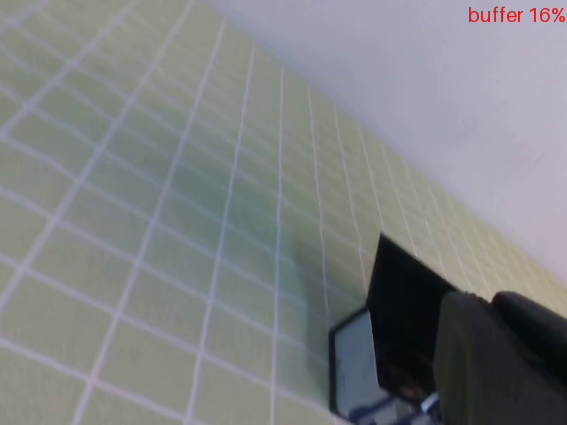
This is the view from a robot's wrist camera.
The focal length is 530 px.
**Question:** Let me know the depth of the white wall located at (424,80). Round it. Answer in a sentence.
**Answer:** Seen from the camera, the white wall located at (424,80) lies at a depth of 29 inches.

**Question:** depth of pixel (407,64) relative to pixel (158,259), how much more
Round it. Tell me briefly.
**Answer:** Relative to pixel (158,259), pixel (407,64) is further back by 17 inches.

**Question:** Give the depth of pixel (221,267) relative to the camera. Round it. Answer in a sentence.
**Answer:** From the viewpoint of this photo, pixel (221,267) is 14 inches away.

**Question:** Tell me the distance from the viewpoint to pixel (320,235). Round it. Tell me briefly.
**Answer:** Measured from the camera, pixel (320,235) is 18 inches away.

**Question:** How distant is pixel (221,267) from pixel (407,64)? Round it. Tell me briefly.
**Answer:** Pixel (407,64) and pixel (221,267) are 20 inches apart.

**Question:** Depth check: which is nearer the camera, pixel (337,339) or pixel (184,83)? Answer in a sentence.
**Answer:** Of pixel (337,339) and pixel (184,83), the lower depth value goes to pixel (337,339).

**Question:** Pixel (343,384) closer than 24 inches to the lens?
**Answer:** yes

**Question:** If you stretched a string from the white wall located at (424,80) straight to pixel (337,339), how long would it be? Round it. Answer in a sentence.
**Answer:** A straight line from the white wall located at (424,80) to pixel (337,339) would be 20 inches long.

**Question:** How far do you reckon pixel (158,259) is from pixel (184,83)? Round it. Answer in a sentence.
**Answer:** The actual distance between pixel (158,259) and pixel (184,83) is close to 9 inches.

